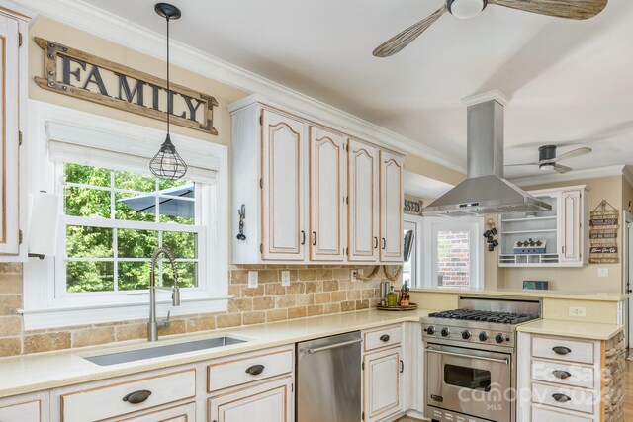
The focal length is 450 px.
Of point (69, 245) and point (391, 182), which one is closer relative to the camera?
point (69, 245)

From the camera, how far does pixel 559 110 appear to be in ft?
12.6

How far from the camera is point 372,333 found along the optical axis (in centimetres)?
324

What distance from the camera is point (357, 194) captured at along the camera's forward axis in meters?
3.63

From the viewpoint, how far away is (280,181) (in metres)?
3.00

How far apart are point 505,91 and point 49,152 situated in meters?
3.09

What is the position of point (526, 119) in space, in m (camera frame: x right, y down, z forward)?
(1.92, -0.84, 4.08)

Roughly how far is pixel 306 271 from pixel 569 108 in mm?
2607

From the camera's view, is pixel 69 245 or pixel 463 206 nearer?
pixel 69 245

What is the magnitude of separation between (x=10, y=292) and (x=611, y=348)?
11.4 feet

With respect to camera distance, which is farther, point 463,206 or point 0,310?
point 463,206

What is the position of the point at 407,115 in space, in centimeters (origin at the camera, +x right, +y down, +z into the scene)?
(83, -87, 405)

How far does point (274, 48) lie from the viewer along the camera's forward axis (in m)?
2.77

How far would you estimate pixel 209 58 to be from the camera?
9.44ft

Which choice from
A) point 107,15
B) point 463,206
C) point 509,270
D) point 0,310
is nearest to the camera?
point 0,310

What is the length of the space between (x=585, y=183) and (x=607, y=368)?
4.38 m

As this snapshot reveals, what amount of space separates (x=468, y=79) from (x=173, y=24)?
2.03 meters

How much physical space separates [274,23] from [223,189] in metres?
1.09

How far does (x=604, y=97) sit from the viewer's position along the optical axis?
3516 mm

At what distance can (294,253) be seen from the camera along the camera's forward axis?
305 centimetres

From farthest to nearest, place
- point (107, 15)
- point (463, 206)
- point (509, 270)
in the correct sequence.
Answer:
point (509, 270)
point (463, 206)
point (107, 15)

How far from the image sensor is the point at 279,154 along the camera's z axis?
300 centimetres

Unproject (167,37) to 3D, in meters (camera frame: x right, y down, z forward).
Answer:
(-0.84, -0.98, 2.52)
